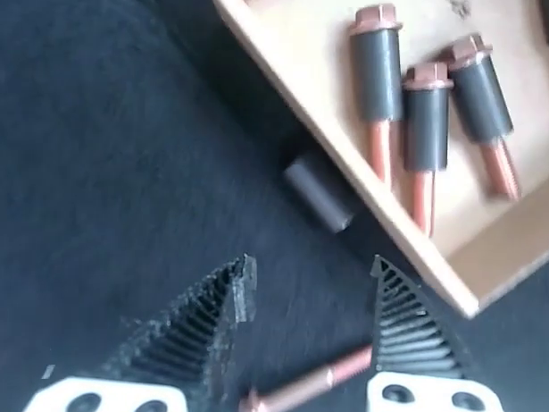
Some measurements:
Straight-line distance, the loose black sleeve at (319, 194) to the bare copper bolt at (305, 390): 98 millimetres.
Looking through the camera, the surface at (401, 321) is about 97 millimetres away.
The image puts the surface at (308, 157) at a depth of 178 millimetres.
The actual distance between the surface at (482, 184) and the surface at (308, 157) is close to 88 millimetres.
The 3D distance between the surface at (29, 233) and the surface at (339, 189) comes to 139 millimetres.
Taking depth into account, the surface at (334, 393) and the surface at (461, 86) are 158 millimetres apart.
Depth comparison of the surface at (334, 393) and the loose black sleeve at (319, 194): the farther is the surface at (334, 393).
